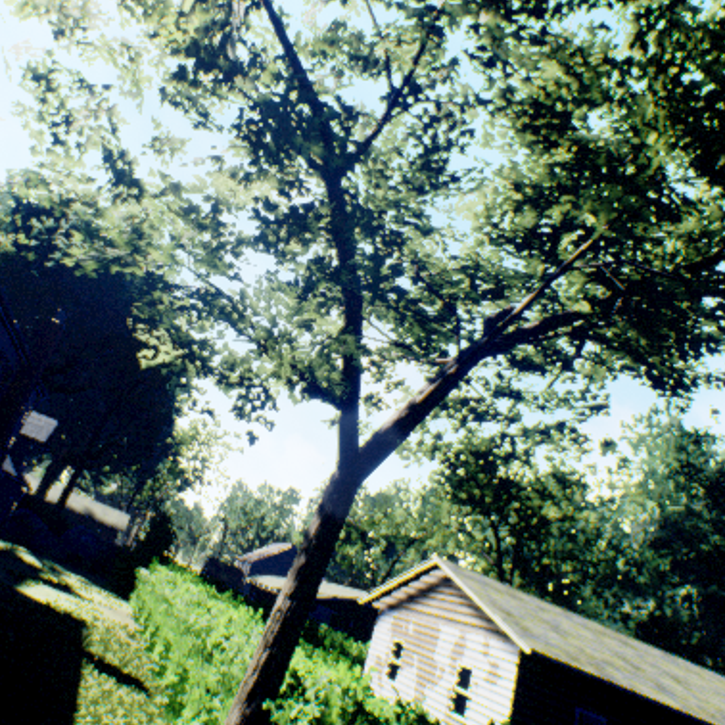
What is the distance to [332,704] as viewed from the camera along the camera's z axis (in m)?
7.22

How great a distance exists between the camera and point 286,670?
28.3 feet

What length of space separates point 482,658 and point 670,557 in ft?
203

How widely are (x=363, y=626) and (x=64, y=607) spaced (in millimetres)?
30409

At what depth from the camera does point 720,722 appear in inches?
829

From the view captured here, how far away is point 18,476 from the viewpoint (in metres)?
28.2

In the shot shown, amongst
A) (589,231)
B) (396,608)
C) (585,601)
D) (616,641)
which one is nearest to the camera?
(589,231)

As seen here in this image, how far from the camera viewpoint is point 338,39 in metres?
7.72

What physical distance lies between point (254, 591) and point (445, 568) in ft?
143

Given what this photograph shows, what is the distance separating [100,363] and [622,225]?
192 ft

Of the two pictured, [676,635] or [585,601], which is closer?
[676,635]

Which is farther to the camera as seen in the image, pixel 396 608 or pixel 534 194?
pixel 396 608

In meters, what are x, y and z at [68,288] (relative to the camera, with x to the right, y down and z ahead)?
(-25.21, -6.33, 48.86)

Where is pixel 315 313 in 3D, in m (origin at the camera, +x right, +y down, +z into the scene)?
(-0.78, -0.81, 9.65)

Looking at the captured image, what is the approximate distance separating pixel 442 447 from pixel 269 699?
47.6 m

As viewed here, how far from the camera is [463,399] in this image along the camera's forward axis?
561 inches

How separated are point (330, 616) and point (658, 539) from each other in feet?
143

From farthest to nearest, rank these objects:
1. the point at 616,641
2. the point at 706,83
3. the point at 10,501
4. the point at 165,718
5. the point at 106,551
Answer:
the point at 106,551 → the point at 10,501 → the point at 616,641 → the point at 165,718 → the point at 706,83

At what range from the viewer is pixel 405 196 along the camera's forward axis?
9.17m

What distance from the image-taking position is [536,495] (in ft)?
174

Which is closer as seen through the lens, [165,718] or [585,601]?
[165,718]

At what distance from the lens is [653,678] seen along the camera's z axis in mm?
22556

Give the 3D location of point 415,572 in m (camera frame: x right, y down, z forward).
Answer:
(1.87, 8.27, 26.52)
